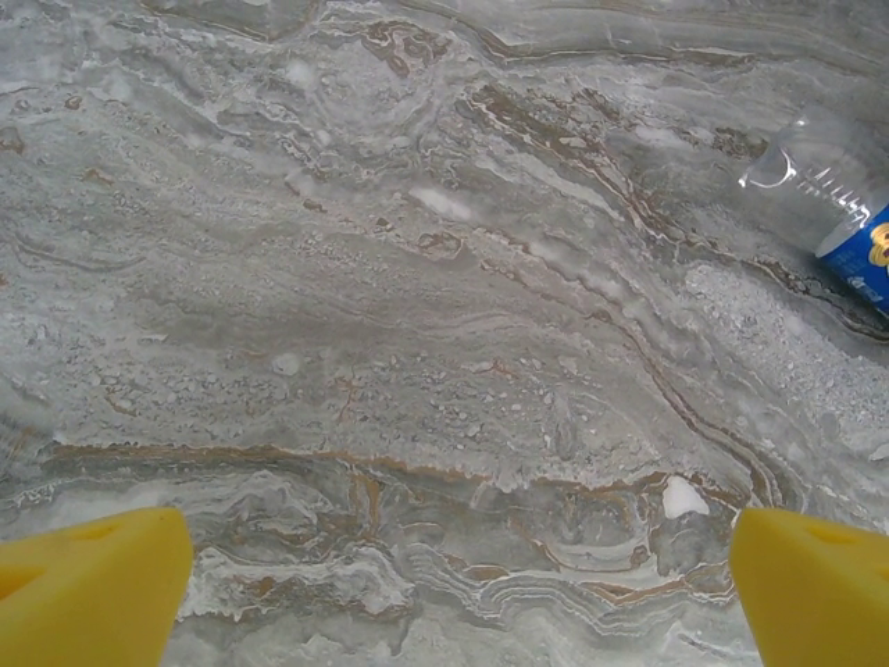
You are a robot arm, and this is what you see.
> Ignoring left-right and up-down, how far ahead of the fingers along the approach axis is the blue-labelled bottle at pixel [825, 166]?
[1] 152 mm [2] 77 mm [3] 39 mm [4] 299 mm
[4] 299 mm
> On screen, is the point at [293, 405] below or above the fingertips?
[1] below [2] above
[2] above
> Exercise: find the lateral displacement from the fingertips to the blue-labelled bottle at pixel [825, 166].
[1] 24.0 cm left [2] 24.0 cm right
[2] 24.0 cm right
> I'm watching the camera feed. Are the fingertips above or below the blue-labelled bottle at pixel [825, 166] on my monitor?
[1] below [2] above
[1] below
